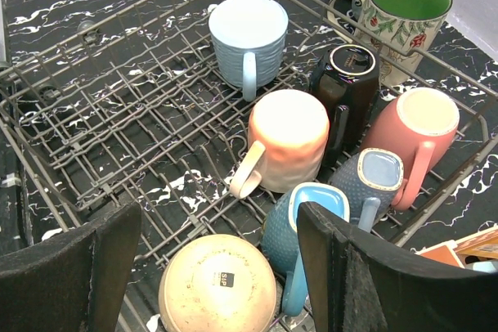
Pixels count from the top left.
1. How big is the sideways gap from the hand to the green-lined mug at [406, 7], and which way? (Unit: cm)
right 24.3 centimetres
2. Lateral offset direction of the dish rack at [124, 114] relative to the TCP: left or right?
left
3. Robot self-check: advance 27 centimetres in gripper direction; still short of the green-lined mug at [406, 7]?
yes
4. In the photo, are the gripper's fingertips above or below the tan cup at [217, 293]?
above
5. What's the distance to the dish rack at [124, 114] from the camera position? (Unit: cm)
46.8 centimetres
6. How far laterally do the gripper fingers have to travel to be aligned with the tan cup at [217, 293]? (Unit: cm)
left 0.7 centimetres
